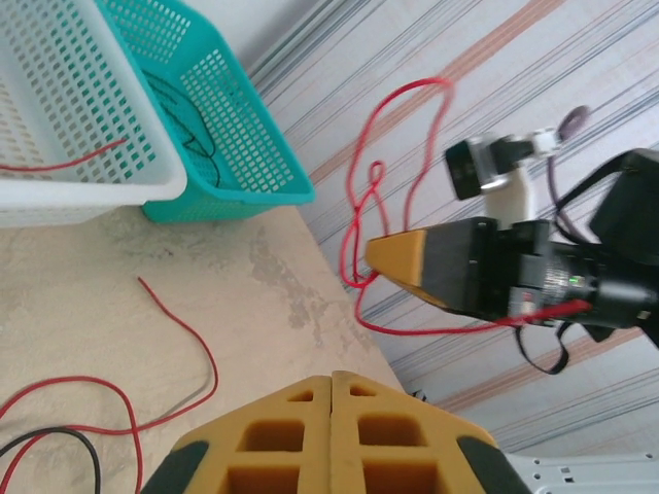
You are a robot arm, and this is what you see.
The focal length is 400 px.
Measured from the camera, the farther of pixel [609, 44] and pixel [37, 442] is pixel [609, 44].
Depth comparison of pixel [135, 460] and pixel [353, 161]: the farther is pixel [353, 161].
The z-distance from the camera to pixel [413, 244] is 24.9 cm.
From the camera's viewpoint, the farther of pixel [258, 292] and pixel [265, 369] is pixel [258, 292].
From pixel [413, 244] to pixel [353, 161] it is 55.6 cm.
